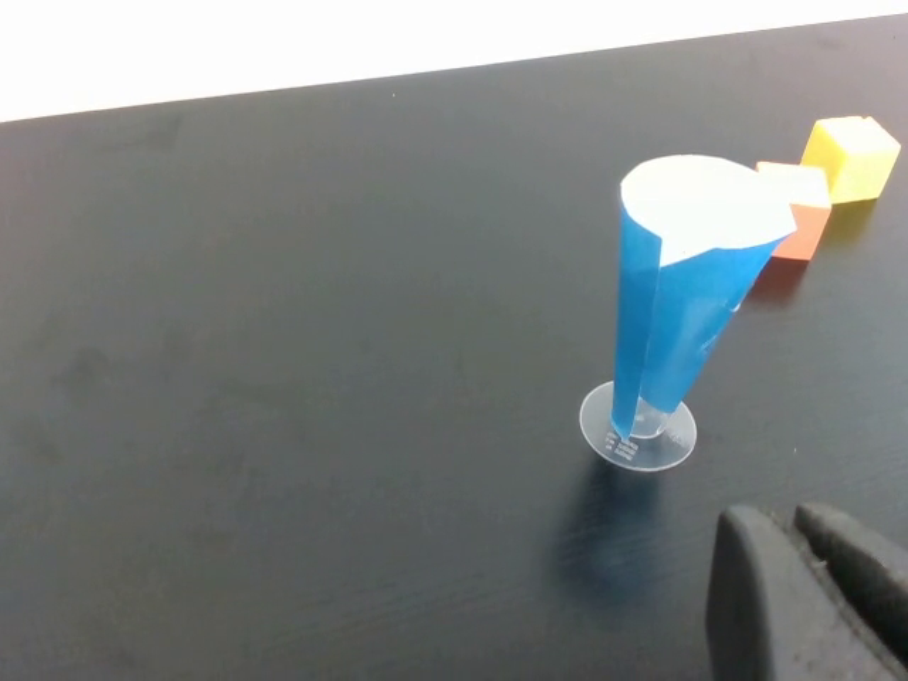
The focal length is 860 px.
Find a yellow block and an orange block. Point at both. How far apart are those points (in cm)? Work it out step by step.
Yellow block: at (853, 148), depth ≈ 49.3 cm
Orange block: at (802, 183), depth ≈ 46.2 cm
Gap in the image plane ≈ 4.9 cm
Depth gap = 49.3 - 46.2 = 3.1 cm
Distance = √(gap in the image plane² + depth gap²) = √(4.9² + 3.1²) = 5.8 cm
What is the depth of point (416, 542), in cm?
34.0
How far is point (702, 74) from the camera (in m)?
0.629
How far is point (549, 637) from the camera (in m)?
0.313
